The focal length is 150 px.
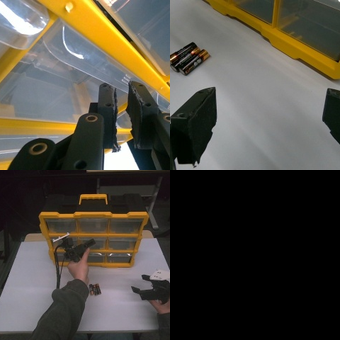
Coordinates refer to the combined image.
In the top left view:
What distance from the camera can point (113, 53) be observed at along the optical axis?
8.5 centimetres

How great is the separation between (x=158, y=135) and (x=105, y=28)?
0.055 meters

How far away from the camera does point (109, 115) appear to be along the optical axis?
8.3cm

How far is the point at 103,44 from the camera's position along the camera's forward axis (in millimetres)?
77

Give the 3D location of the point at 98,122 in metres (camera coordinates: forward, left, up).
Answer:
(0.071, -0.007, -0.017)

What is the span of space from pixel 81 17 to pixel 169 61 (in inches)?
3.83

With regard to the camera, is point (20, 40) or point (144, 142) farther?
point (144, 142)

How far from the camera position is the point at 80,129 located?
0.218 ft

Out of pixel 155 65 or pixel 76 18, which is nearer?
pixel 76 18

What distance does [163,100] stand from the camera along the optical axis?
6.86 inches

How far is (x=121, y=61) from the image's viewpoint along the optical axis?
0.306 ft

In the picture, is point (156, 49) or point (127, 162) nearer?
point (156, 49)

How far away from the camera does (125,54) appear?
0.288 feet

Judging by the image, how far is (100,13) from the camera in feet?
0.207

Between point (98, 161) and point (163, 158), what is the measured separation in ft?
0.112

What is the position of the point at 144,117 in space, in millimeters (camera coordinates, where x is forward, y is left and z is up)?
(75, -30, -17)
